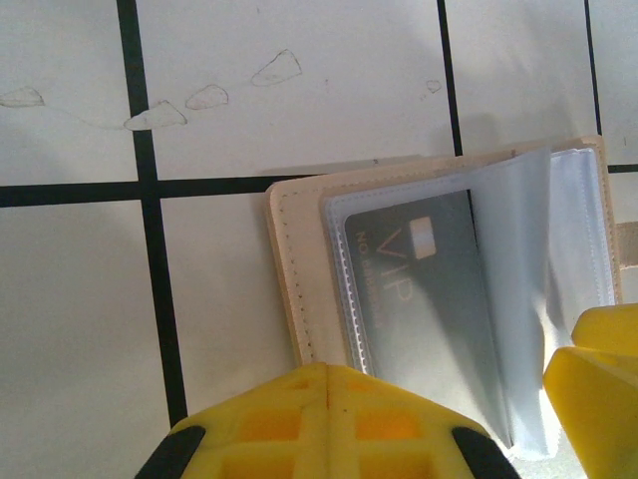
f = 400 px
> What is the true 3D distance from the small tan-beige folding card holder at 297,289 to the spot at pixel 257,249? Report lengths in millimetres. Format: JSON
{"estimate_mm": 14}
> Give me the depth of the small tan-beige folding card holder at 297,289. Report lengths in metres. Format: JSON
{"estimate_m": 0.096}
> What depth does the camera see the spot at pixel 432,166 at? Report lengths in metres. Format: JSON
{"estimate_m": 0.125}
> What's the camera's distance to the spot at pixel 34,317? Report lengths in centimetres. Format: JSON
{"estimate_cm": 7.4}
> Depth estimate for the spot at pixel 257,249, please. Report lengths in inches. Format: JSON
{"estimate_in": 3.8}
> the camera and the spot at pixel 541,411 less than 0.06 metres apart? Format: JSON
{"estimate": false}
